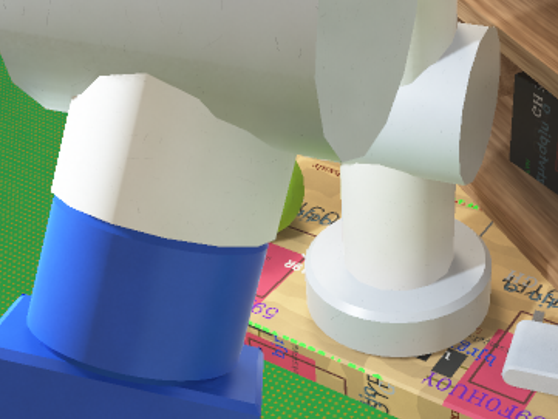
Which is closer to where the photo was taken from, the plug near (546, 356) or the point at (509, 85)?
The plug near (546, 356).
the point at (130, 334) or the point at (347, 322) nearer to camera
The point at (130, 334).
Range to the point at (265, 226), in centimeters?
32.4 centimeters.
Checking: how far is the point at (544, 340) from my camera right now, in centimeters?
64.5 centimeters.
